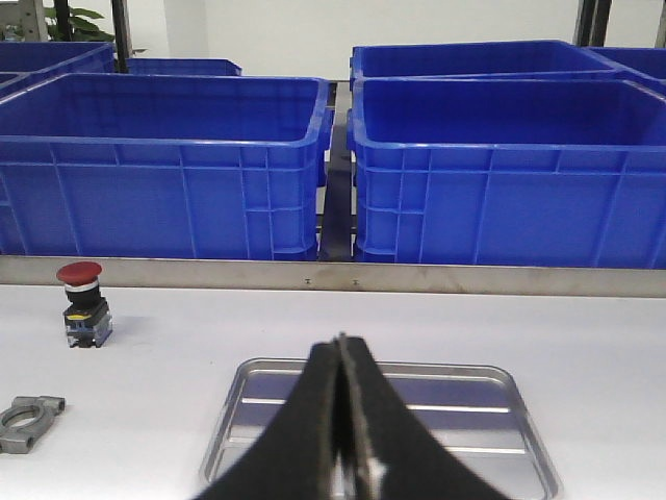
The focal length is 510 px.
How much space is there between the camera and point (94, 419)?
1.320ft

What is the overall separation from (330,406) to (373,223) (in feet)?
1.652

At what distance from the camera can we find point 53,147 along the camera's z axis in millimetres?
549

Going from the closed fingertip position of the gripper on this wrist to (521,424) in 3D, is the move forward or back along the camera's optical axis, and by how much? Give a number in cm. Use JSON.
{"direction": "forward", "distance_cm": 27.6}

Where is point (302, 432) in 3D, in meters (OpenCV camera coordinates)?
(-0.004, 0.029, 0.077)

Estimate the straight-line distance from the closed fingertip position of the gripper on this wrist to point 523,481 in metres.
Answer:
0.290

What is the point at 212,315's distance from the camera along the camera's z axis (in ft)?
1.816

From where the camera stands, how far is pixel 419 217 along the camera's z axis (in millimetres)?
575

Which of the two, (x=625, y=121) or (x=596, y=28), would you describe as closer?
(x=625, y=121)

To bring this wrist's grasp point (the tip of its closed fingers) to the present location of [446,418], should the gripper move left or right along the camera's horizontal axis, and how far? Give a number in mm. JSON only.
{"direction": "right", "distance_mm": 88}

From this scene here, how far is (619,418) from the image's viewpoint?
0.405 metres

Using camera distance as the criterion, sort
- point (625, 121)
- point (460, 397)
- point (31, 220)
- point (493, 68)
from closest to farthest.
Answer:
point (460, 397)
point (31, 220)
point (625, 121)
point (493, 68)

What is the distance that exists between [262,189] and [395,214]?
151 mm

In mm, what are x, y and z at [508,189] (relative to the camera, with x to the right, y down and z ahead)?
(192, -53, 554)

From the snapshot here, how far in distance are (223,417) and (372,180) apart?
0.941 feet

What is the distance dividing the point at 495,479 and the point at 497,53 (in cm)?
94.4

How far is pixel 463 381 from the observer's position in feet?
1.453

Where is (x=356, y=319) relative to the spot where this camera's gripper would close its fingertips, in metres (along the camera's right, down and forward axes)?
(0.025, 0.055, 0.429)

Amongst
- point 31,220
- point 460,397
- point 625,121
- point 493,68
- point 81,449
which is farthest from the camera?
point 493,68

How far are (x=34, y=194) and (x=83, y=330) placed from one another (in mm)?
193

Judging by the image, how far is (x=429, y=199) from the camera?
0.564m

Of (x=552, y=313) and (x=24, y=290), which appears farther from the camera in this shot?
(x=24, y=290)

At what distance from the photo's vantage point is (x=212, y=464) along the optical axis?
0.356 m

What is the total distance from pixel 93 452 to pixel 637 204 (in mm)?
566

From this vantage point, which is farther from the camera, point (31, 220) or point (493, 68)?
point (493, 68)

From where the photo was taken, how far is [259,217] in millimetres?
583

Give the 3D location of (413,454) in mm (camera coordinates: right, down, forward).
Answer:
(11, 30, 71)
